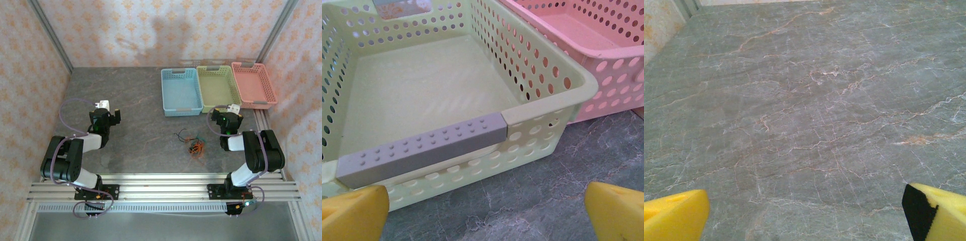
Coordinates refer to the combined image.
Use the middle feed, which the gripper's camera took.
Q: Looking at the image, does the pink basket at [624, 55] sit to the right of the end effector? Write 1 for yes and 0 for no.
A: 1
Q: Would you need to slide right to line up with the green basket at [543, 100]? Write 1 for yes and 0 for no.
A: 1
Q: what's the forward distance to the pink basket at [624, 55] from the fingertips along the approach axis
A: About 6.2 cm
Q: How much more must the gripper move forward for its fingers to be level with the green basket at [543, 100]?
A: About 3.3 cm
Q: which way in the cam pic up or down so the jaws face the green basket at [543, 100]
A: Up
